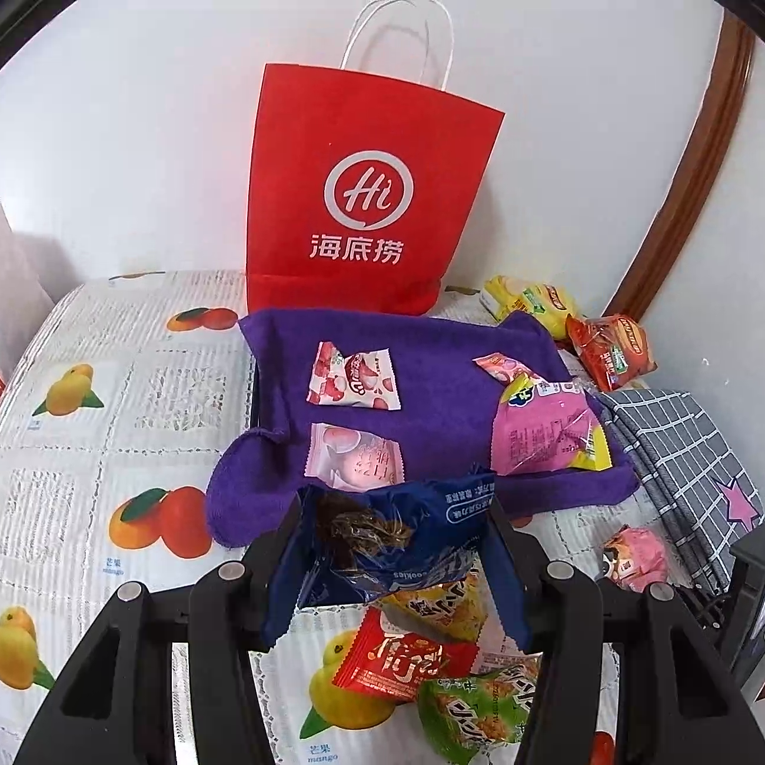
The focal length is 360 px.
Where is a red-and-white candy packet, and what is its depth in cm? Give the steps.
Position in the image: (359, 378)
Opposite edges: (312, 372), (395, 378)
Size in pixels = √((395 - 312)² + (378 - 372)²) = 83 px
Real size ≈ 7.5 cm
Depth = focal length × real size / size in pixels = 360 × 7.5 / 83 = 32.5 cm
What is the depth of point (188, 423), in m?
0.26
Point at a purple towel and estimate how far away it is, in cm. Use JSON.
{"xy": [441, 426], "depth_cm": 32.1}
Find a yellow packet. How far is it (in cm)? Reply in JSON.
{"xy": [504, 296], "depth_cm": 47.3}
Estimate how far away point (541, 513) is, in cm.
28.2
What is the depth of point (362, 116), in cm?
23.5
